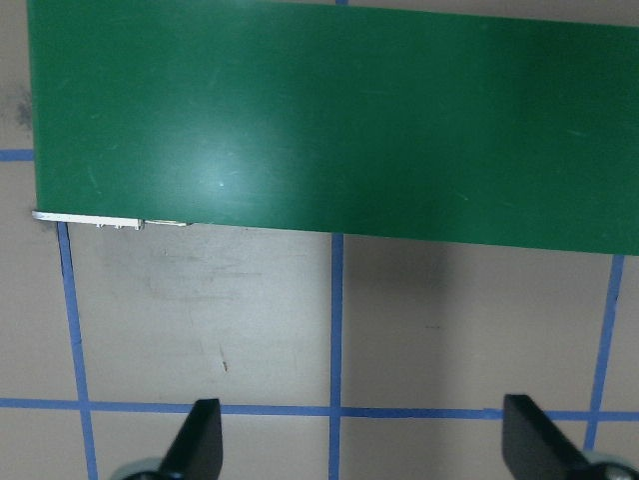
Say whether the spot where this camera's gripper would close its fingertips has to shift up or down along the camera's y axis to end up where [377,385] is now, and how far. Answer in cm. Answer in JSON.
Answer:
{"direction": "down", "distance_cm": 7.9}

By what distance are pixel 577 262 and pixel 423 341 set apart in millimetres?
150

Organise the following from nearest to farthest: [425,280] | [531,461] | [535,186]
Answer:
[531,461] < [535,186] < [425,280]

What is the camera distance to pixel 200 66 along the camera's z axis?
30.5cm

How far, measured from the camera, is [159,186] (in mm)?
321

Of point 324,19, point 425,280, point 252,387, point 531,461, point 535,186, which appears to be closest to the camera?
point 531,461

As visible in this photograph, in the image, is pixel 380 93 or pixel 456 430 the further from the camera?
pixel 456 430

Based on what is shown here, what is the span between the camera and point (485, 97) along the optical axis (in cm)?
31.1

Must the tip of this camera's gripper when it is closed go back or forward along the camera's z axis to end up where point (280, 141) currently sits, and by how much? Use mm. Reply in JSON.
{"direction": "forward", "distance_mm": 153}

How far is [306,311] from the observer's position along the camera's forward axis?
1.375 feet

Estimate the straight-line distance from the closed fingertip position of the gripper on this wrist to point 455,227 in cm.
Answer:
19.7

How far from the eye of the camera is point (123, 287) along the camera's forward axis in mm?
419

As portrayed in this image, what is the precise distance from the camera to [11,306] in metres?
0.427

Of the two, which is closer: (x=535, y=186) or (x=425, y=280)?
(x=535, y=186)

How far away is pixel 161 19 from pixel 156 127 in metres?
0.069

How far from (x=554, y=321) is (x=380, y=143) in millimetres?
241

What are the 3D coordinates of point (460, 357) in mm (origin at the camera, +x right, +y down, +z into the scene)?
(126, 109, 424)

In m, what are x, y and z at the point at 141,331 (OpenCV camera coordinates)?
(-0.169, 0.086, 0.428)

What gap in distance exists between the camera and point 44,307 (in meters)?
0.426

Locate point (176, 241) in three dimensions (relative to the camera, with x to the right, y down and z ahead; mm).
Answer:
(-130, 2, 408)

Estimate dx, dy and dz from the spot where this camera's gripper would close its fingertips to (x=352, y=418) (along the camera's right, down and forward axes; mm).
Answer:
(16, 113, 281)

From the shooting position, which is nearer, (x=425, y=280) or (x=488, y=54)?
(x=488, y=54)

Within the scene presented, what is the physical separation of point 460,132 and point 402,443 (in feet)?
0.986

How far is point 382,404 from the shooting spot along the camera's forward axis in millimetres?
438

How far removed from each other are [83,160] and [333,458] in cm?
34.8

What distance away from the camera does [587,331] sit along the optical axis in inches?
16.34
